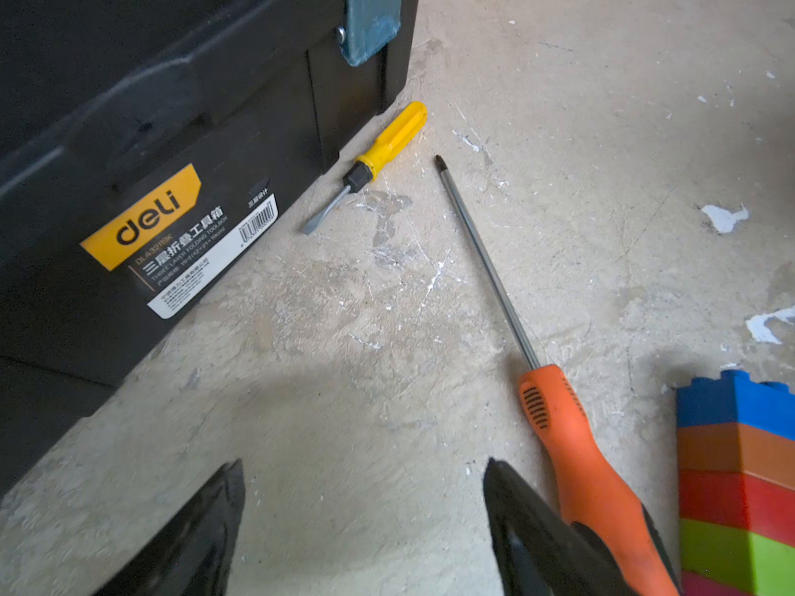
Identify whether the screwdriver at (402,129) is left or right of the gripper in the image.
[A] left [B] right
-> [B]
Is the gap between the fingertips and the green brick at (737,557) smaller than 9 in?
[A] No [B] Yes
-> [B]
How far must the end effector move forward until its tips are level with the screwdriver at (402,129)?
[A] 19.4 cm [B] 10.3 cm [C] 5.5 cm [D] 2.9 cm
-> [A]
